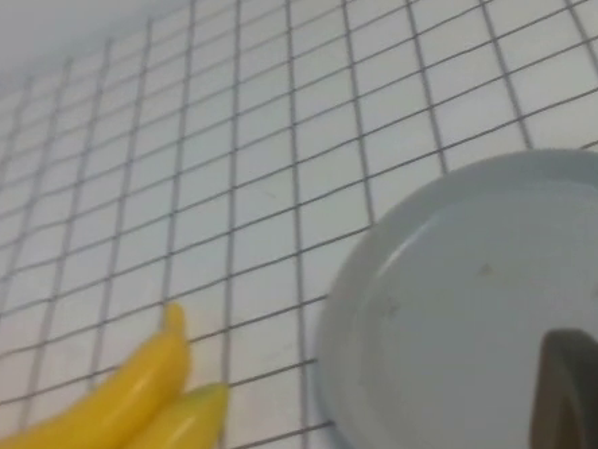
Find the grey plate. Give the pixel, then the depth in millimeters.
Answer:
[494, 306], 427 millimeters

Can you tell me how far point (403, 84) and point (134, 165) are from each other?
25.9 centimetres

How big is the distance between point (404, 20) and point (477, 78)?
0.378 ft

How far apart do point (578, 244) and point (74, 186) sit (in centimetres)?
48.3

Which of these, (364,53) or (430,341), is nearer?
(430,341)

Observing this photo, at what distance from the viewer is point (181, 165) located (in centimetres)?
67.8

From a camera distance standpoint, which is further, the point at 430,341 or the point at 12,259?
the point at 12,259

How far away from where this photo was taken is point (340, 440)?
0.43 meters

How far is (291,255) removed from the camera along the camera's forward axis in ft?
1.76

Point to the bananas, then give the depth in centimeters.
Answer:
(65, 441), 47.2 centimeters

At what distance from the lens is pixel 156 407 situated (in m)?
0.48

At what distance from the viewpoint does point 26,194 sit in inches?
31.26

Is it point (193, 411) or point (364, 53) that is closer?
point (193, 411)

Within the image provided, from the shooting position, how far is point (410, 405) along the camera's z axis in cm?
41.4

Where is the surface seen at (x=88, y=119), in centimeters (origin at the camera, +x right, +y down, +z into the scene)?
(-21.3, -10.6, 82.8)

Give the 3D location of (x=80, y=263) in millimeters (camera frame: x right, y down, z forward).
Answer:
(-178, 32, 664)

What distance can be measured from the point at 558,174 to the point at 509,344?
10.4 centimetres

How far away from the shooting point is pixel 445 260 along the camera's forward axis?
18.21 inches

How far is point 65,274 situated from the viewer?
665mm
